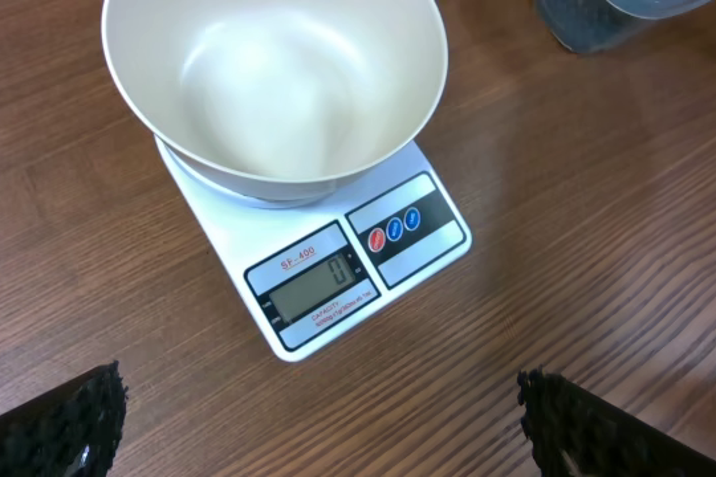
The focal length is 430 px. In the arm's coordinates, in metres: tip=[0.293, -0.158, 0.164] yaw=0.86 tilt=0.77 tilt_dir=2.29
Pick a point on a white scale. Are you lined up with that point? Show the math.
White scale: pixel (325, 259)
Spot straight below the gripper: (292, 380)
Gap right in the picture ≈ 0.017 m
Gap up in the picture ≈ 0.071 m
Picture right, in the arm's axes = (cos(yaw), sin(yaw)) = (cos(0.86), sin(0.86)) = (0.652, 0.758)
Picture up, in the arm's axes = (-sin(yaw), cos(yaw)) = (-0.758, 0.652)
Move = gap right · picture right + gap up · picture up = 0.017 · (0.652, 0.758) + 0.071 · (-0.758, 0.652) = (-0.043, 0.059) m
Target = tip + move = (0.293, -0.158) + (-0.043, 0.059) = (0.250, -0.099) m
Distance to move = √((-0.043)² + 0.059²) = 0.073 m
Lined up (within 0.02 m)? 0.073 ≥ 0.02, so no
